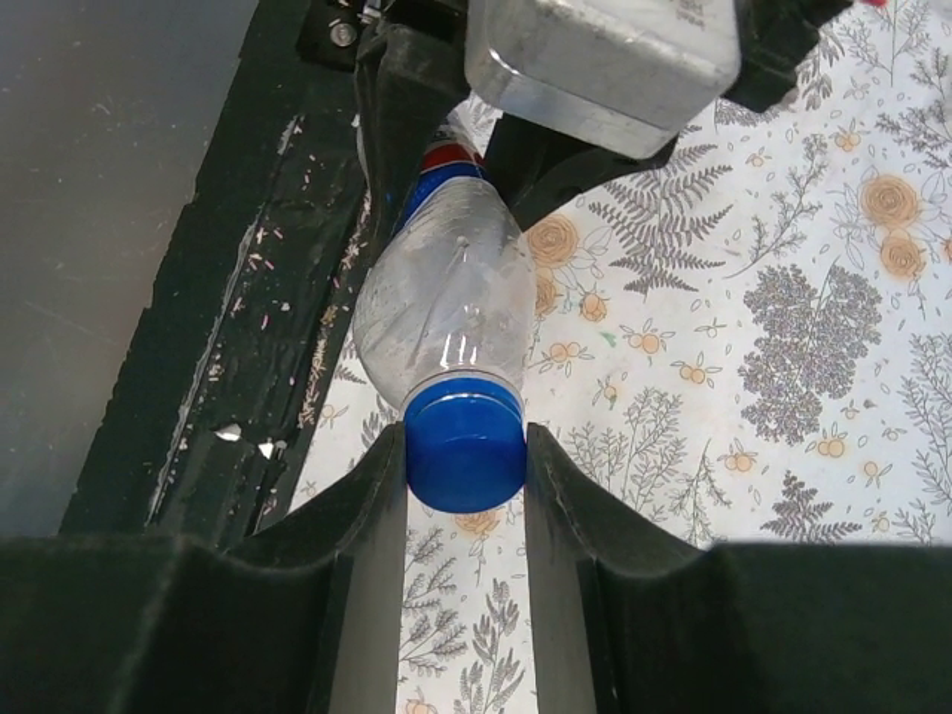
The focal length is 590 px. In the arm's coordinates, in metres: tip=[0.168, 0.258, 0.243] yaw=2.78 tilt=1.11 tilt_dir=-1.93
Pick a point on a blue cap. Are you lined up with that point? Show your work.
Blue cap: pixel (464, 420)
Spot straight below the gripper: (471, 438)
Offset right in the image ≈ -0.002 m
Offset up in the image ≈ 0.002 m
Image right, in the arm's axes = (cos(yaw), sin(yaw)) = (cos(2.78), sin(2.78)) = (-0.935, 0.354)
Image up, in the arm's axes = (-sin(yaw), cos(yaw)) = (-0.354, -0.935)
Move = offset right · image right + offset up · image up = -0.002 · (-0.935, 0.354) + 0.002 · (-0.354, -0.935) = (0.001, -0.003) m
Goal = tip + move = (0.168, 0.258) + (0.001, -0.003) = (0.169, 0.255) m
Distance to move = √(0.001² + (-0.003)²) = 0.003 m
Lined up (within 0.02 m)? 0.003 < 0.02, so yes
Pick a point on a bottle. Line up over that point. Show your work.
Bottle: pixel (448, 296)
Spot straight below the gripper: (471, 438)
Offset right in the image ≈ -0.007 m
Offset up in the image ≈ 0.039 m
Image right, in the arm's axes = (cos(yaw), sin(yaw)) = (cos(2.78), sin(2.78)) = (-0.935, 0.354)
Image up, in the arm's axes = (-sin(yaw), cos(yaw)) = (-0.354, -0.935)
Move = offset right · image right + offset up · image up = -0.007 · (-0.935, 0.354) + 0.039 · (-0.354, -0.935) = (-0.007, -0.039) m
Goal = tip + move = (0.168, 0.258) + (-0.007, -0.039) = (0.161, 0.219) m
Distance to move = √((-0.007)² + (-0.039)²) = 0.040 m
Lined up before moving (within 0.02 m)? 0.040 ≥ 0.02, so no
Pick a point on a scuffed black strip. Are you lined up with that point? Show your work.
Scuffed black strip: pixel (170, 397)
Spot straight below the gripper: (471, 438)
Offset right in the image ≈ -0.205 m
Offset up in the image ≈ 0.052 m
Image right, in the arm's axes = (cos(yaw), sin(yaw)) = (cos(2.78), sin(2.78)) = (-0.935, 0.354)
Image up, in the arm's axes = (-sin(yaw), cos(yaw)) = (-0.354, -0.935)
Move = offset right · image right + offset up · image up = -0.205 · (-0.935, 0.354) + 0.052 · (-0.354, -0.935) = (0.173, -0.121) m
Goal = tip + move = (0.168, 0.258) + (0.173, -0.121) = (0.341, 0.137) m
Distance to move = √(0.173² + (-0.121)²) = 0.211 m
Lined up (within 0.02 m)? 0.211 ≥ 0.02, so no
